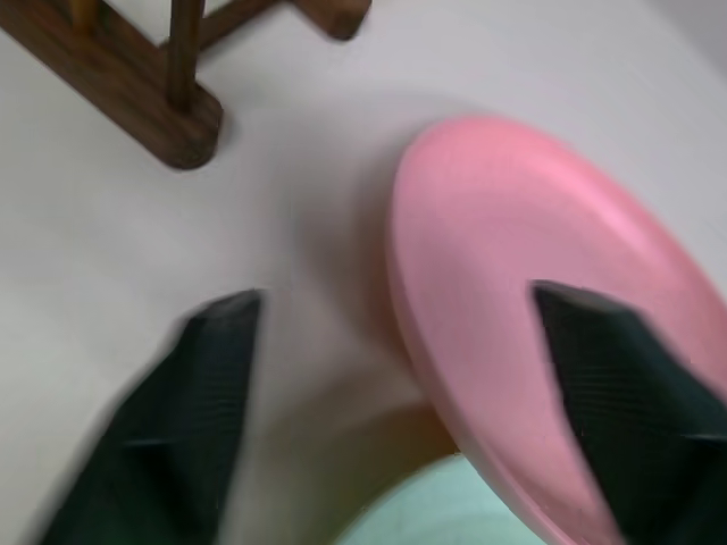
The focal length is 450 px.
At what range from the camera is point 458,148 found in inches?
7.97

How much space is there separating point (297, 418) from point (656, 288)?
0.671 ft

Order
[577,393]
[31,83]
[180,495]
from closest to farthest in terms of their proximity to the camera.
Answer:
[180,495]
[577,393]
[31,83]

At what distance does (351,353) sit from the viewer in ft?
0.54

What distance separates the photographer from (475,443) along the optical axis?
0.12 metres

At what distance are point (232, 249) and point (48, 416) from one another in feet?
0.24

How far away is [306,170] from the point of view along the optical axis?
186mm

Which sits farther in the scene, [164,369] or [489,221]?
[489,221]

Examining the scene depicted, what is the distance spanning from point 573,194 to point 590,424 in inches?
7.72

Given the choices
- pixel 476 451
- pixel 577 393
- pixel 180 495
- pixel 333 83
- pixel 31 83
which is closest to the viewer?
pixel 180 495

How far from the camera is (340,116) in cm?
20.4

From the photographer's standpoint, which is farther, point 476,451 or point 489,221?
point 489,221

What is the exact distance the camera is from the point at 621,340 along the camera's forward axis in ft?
0.23

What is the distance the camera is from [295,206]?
6.98 inches

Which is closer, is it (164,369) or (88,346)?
(164,369)

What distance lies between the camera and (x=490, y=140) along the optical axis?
0.716 ft

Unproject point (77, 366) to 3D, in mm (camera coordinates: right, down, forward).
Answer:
(-81, 27, 129)

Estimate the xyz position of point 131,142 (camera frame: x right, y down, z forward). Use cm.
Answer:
(-8.2, -4.7, 16.0)

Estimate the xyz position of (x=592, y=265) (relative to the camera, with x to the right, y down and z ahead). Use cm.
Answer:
(12.3, -0.4, 23.5)

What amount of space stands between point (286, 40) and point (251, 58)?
0.91 inches

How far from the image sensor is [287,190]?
178mm

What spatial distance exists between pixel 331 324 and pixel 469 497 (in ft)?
0.25
